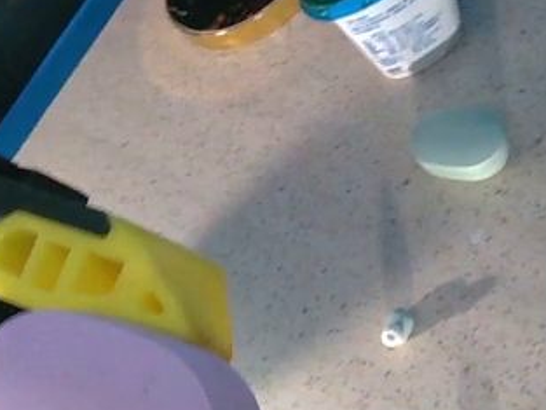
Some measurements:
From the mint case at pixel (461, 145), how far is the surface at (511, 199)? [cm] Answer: around 4.4 centimetres
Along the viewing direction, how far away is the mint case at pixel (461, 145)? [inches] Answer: around 15.8 inches
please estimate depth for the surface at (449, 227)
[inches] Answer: around 16.1 inches
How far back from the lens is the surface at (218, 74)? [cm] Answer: around 58.3 centimetres
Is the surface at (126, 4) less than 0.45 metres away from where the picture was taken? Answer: no
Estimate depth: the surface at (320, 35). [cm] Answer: around 54.0 centimetres
